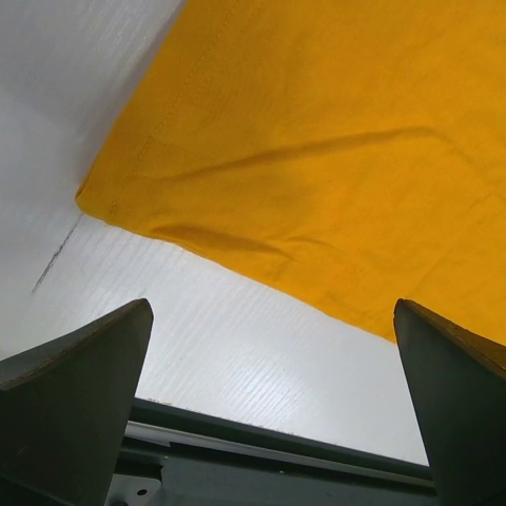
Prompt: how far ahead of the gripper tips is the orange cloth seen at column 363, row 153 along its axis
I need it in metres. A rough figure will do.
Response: 0.08 m

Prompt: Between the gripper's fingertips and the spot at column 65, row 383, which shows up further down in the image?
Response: the spot at column 65, row 383

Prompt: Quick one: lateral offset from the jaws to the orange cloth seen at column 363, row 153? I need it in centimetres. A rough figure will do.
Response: right 4 cm

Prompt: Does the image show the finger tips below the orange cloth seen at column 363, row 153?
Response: yes

